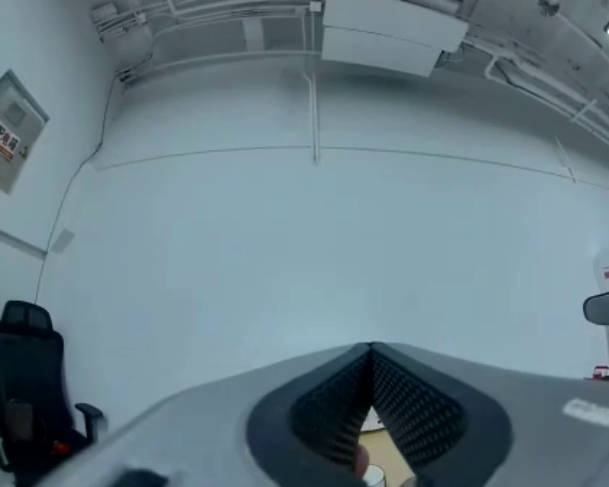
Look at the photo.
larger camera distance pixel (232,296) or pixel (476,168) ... pixel (476,168)
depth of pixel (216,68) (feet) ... 5.2
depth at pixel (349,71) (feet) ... 5.2
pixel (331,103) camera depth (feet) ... 4.7
